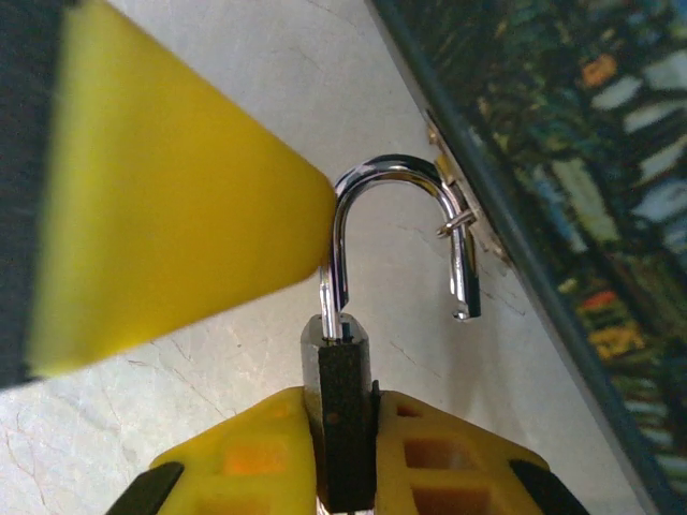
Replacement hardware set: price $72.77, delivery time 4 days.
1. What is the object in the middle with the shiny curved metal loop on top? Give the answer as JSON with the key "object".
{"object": "padlock"}
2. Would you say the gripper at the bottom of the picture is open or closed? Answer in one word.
Closed
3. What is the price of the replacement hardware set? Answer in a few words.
It costs $72.77
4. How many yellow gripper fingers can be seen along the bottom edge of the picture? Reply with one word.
Two
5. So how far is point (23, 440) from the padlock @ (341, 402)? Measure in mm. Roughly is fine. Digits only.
166
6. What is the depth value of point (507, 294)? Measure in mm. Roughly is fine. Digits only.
107
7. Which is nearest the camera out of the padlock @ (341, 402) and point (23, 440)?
padlock @ (341, 402)
